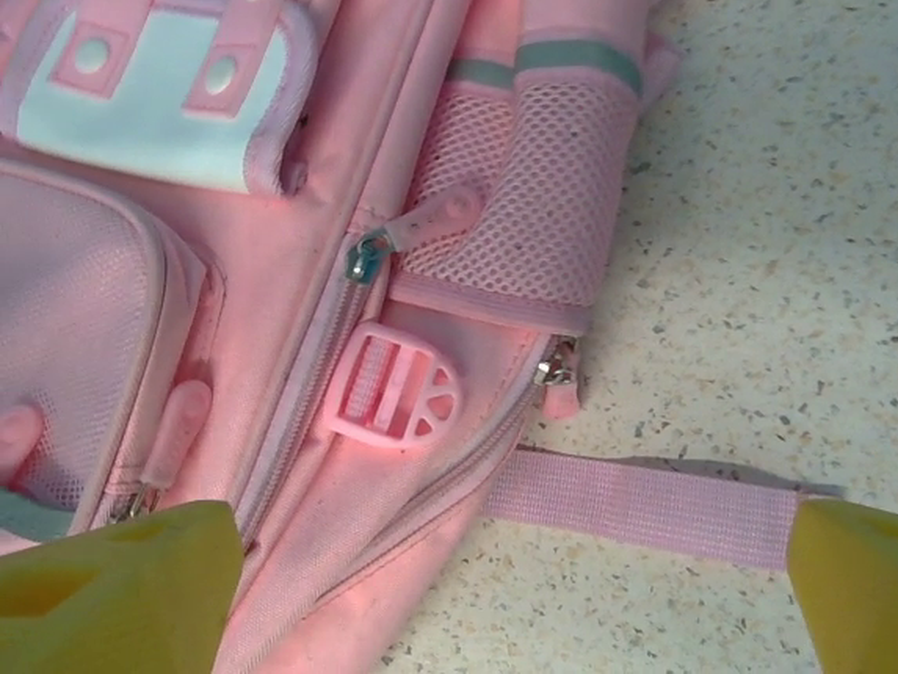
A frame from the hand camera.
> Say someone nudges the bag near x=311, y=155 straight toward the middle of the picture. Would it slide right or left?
Right.
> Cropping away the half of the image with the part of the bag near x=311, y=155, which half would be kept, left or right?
Right.
